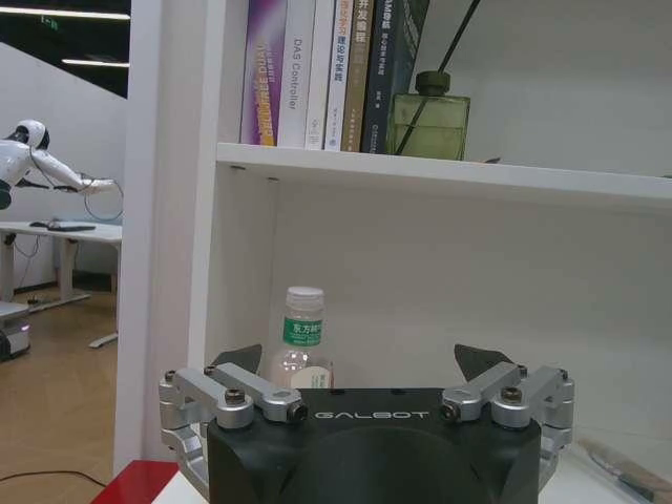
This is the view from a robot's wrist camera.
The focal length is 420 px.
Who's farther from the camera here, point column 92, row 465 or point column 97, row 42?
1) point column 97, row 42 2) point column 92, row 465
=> 1)
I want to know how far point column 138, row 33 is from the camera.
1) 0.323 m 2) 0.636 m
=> 2)
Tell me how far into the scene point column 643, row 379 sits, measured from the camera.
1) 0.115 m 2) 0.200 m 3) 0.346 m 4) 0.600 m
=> 4)
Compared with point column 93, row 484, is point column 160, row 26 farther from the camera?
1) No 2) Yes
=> 1)
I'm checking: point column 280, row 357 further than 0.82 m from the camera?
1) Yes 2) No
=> 2)
